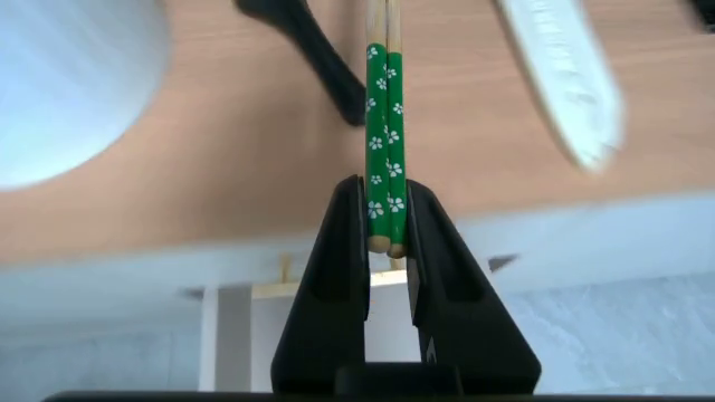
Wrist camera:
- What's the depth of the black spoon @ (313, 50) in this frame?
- 22.7 centimeters
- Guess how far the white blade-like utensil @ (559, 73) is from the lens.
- 21.4 centimeters
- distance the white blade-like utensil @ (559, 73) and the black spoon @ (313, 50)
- 14.8 centimeters
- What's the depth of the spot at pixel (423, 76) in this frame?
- 23.0 centimeters
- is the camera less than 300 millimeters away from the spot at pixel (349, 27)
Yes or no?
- yes
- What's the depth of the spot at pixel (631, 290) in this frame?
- 85.3 centimeters
